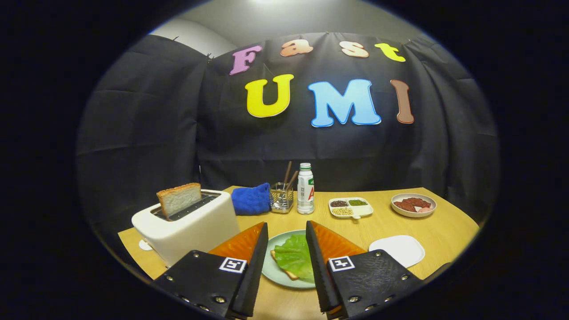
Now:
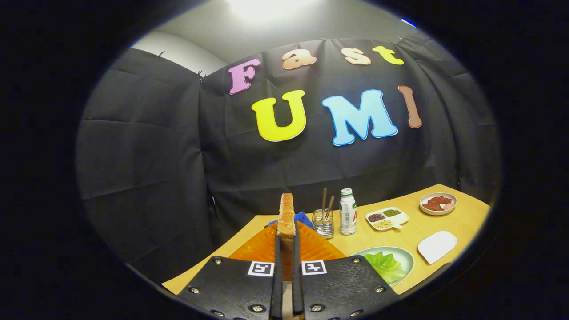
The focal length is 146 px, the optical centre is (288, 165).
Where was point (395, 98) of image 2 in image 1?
[385, 90]
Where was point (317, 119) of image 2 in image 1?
[301, 101]
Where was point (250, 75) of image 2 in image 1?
[250, 59]
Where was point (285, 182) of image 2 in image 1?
[262, 156]
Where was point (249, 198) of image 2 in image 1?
[229, 169]
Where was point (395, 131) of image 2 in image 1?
[378, 121]
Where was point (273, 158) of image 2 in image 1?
[255, 132]
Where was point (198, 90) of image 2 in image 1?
[203, 69]
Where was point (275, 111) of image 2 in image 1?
[264, 91]
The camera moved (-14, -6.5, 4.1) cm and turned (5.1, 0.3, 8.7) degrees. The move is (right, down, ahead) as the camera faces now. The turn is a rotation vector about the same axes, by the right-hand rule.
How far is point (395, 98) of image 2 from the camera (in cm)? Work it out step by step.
In image 1: (385, 90)
Lens distortion: too large to triangulate
Depth ≈ 56.2 cm
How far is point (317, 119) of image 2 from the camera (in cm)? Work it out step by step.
In image 1: (301, 101)
Lens distortion: too large to triangulate
Depth ≈ 70.1 cm
